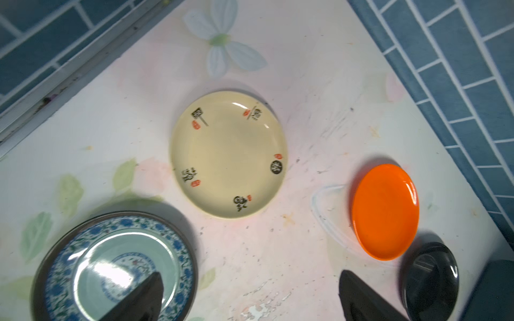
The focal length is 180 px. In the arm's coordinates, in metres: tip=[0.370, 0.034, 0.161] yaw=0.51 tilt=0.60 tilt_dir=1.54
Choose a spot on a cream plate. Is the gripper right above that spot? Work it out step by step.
Cream plate: at (228, 158)
Going straight down, the gripper lands at: (214, 218)
Offset right in the picture: about 0.019 m
Offset up in the picture: about 0.073 m
Picture right, in the arm's axes = (cos(yaw), sin(yaw)) = (cos(0.51), sin(0.51)) = (0.873, 0.488)
Picture up, in the arm's axes = (-sin(yaw), cos(yaw)) = (-0.488, 0.873)
Move = offset right * picture right + offset up * picture up = 0.019 * (0.873, 0.488) + 0.073 * (-0.488, 0.873) = (-0.019, 0.073) m
New position = tip + move = (0.370, 0.034) + (-0.019, 0.073) = (0.351, 0.107) m
Length of the move = sqrt((-0.019)^2 + 0.073^2) = 0.075 m
Lined up (within 0.02 m)? 0.075 >= 0.02, so no
